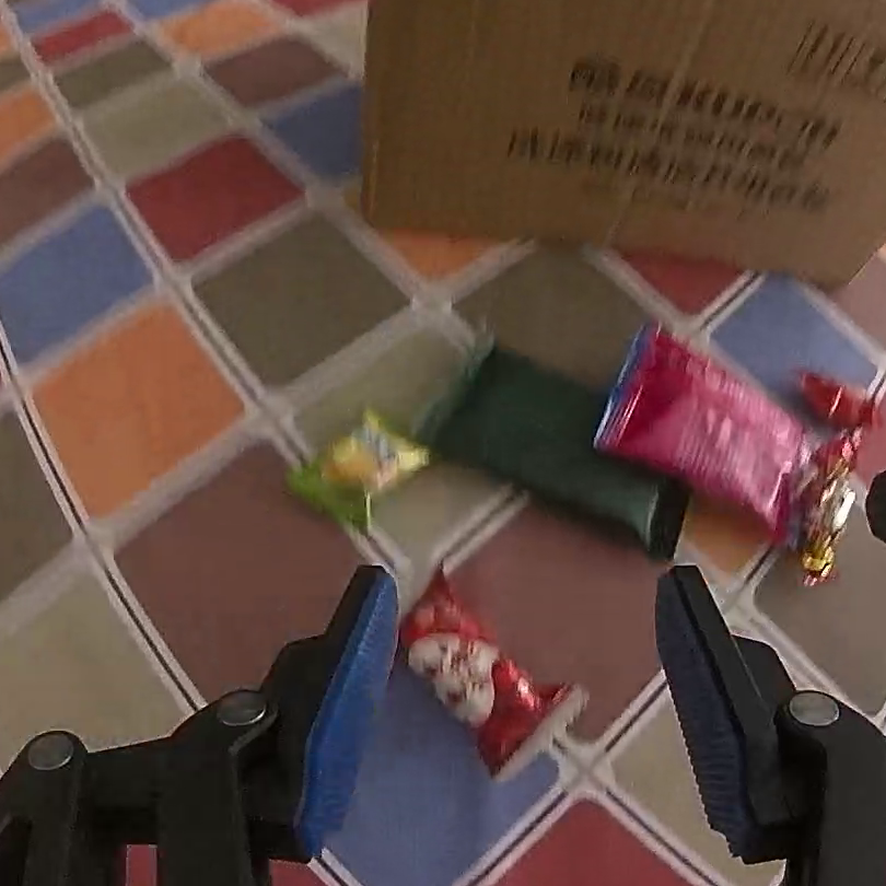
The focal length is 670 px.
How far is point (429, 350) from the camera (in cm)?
24.1
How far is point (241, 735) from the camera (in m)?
0.066
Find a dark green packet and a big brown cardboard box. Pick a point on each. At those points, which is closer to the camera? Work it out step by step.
Dark green packet: pixel (519, 420), depth ≈ 22.0 cm
Big brown cardboard box: pixel (621, 45), depth ≈ 19.0 cm
Comparison: 19.0 < 22.0
Closer to the camera: big brown cardboard box
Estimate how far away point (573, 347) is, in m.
0.254
